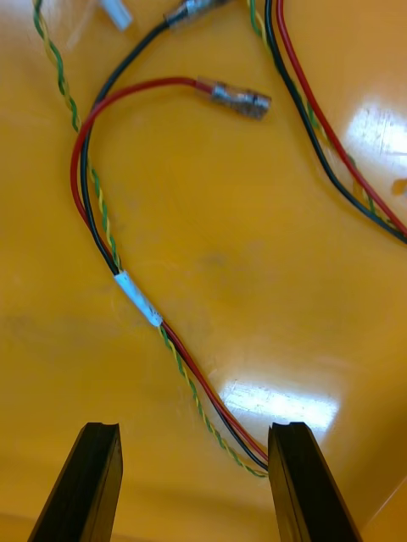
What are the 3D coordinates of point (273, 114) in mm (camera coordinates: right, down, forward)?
(24, -48, 102)

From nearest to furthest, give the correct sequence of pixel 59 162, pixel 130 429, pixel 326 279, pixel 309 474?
pixel 309 474, pixel 59 162, pixel 326 279, pixel 130 429

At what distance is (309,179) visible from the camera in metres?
0.110

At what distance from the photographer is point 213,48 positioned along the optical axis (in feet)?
0.309

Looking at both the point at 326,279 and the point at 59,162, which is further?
the point at 326,279

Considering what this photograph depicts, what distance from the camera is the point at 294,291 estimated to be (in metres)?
0.125

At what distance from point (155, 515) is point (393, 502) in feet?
0.403

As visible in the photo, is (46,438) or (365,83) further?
(46,438)

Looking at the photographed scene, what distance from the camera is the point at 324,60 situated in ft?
0.320

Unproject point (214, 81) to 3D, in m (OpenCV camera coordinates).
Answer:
(0.005, -0.055, 0.097)

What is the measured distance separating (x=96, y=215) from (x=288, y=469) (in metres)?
0.092

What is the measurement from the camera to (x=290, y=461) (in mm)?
84

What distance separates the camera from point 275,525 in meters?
0.177

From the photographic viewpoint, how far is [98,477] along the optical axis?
0.081 meters

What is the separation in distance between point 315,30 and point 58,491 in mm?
138

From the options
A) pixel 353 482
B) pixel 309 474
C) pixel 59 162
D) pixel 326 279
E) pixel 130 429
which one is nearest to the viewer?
pixel 309 474

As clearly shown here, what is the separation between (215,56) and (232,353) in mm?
103

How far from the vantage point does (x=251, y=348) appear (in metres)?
0.134

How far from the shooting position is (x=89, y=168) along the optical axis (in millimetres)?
104

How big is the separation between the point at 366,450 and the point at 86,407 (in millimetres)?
133

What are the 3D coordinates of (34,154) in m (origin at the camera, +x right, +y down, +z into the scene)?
(-0.050, -0.036, 0.102)

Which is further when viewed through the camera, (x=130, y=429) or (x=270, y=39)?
(x=130, y=429)
